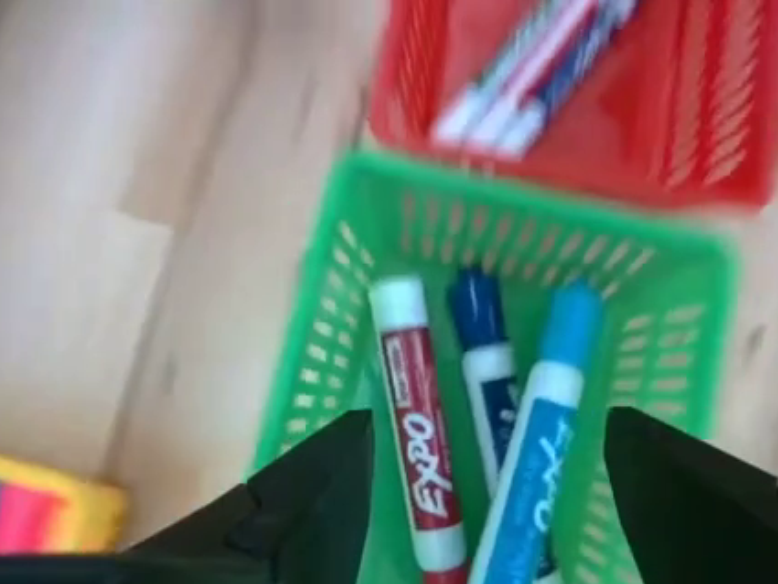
If the light blue marker seen at (529, 480) were moved slightly rightward in the frame, would it get farther from the red marker seen at (409, 449) in the image? yes
A graduated filter darkens the photo progressively toward its bottom edge. Which of the dark blue marker seen at (482, 352) or the red marker seen at (409, 449) gets darkened more? the red marker
If a spotlight sweeping sideways lit the light blue marker seen at (529, 480) first and then the red marker seen at (409, 449), which way was it moving, right or left? left
Which of the red marker seen at (409, 449) or the dark blue marker seen at (482, 352) has the larger y coordinate if y increases upward in the image? the dark blue marker
